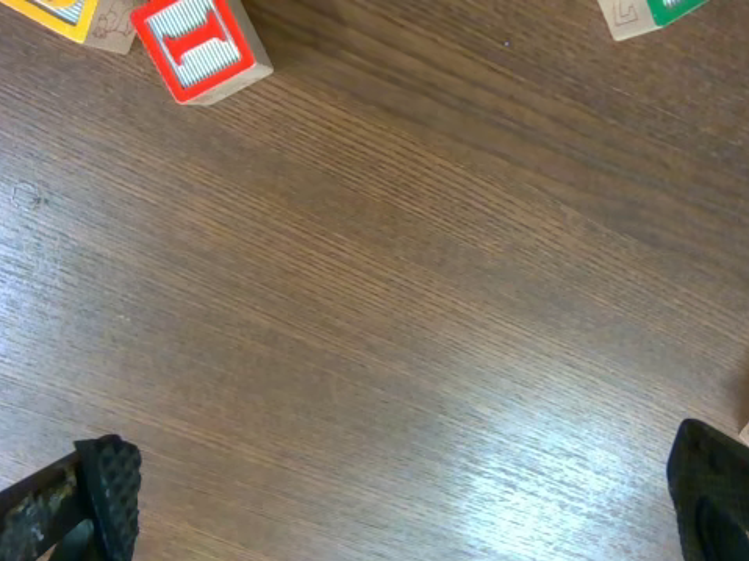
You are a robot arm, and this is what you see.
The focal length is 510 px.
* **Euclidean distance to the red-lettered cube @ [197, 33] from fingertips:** 14.0 cm
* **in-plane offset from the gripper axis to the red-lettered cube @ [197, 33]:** 5.9 cm left, 7.3 cm up
